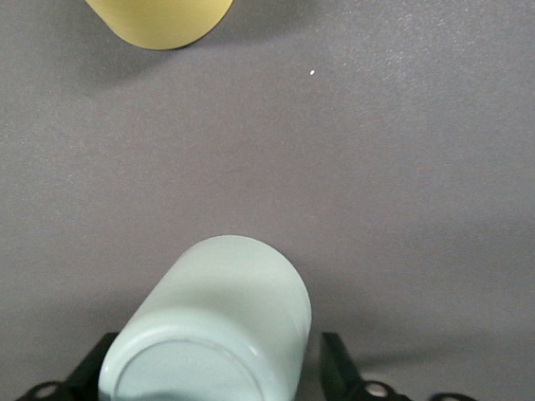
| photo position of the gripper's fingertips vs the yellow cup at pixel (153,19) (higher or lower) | lower |
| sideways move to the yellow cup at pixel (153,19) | left: 2.5 centimetres |
